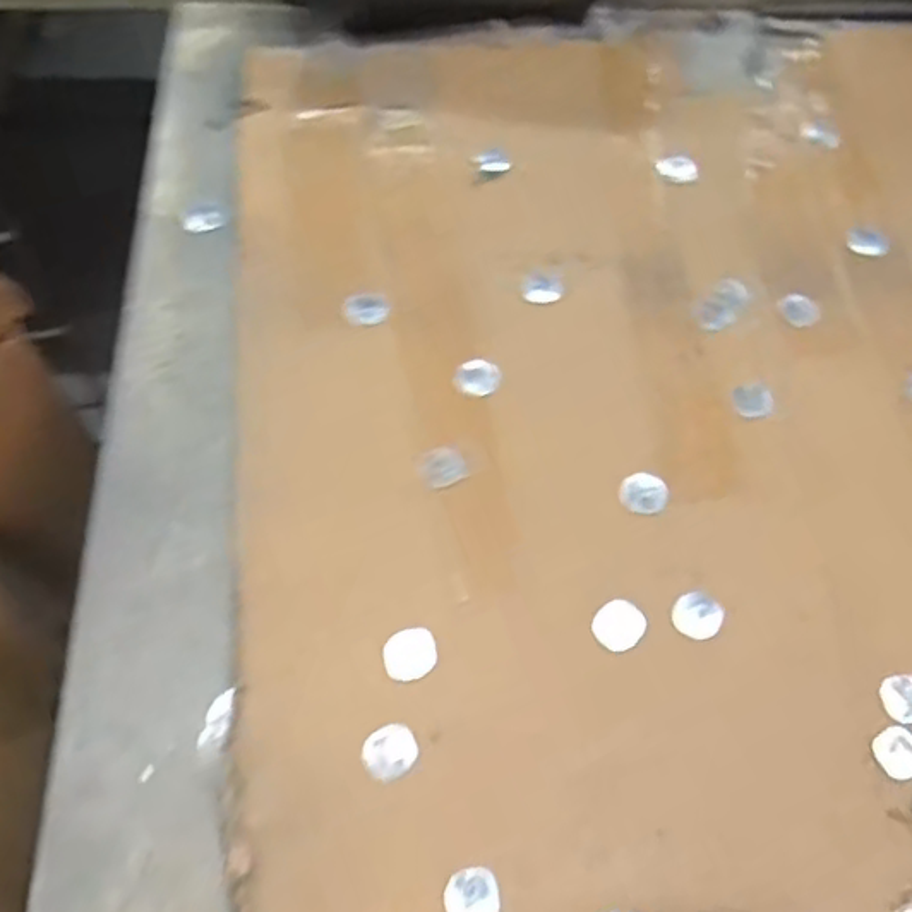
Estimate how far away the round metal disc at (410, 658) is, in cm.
46.6
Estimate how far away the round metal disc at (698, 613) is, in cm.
48.1
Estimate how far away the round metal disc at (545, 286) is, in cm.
57.7
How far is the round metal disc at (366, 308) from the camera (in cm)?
56.5
